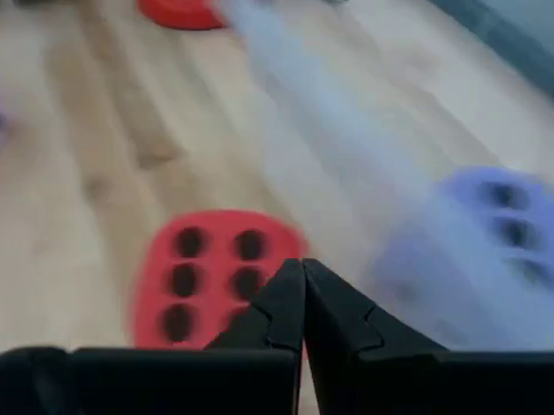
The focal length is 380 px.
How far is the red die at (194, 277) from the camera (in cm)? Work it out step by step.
Physical span ≈ 7.8 cm
Endpoints: (134, 335), (261, 215)
Span in pixels = √((261 - 134)² + (335 - 215)²) = 175 px
Distance = focal length · physical span / span in pixels = 380 · 7.8 / 175 = 16.9 cm
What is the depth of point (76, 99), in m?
0.33
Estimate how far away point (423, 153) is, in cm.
30.5
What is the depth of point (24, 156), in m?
0.30
